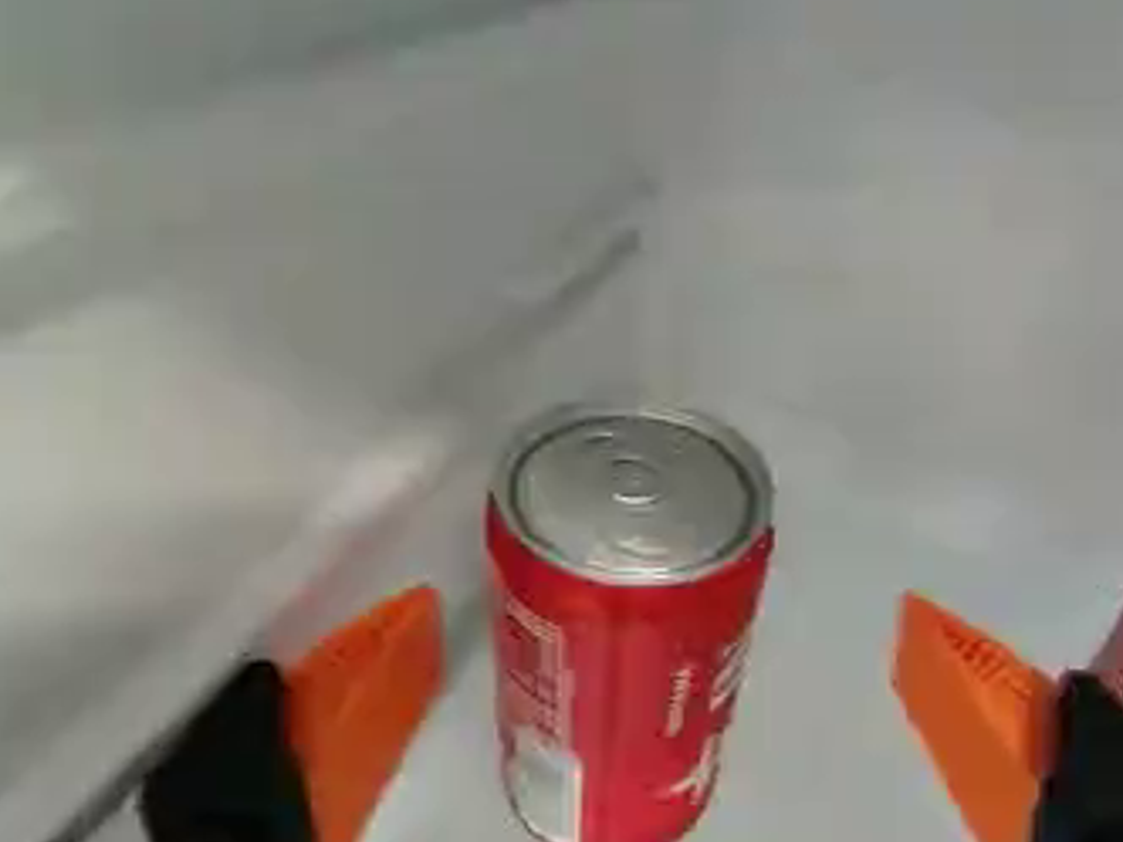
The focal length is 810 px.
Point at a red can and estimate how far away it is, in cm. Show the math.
Pixel: (624, 512)
Endpoints: (495, 634), (749, 634)
Apparent size = 749 - 495 = 254 px
Real size ≈ 5.0 cm
Distance from the camera = focal length * real size / apparent size = 810 * 5.0 / 254 = 15.9 cm
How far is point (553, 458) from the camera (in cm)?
15.6
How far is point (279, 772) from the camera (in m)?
0.120
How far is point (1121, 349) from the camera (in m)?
0.286
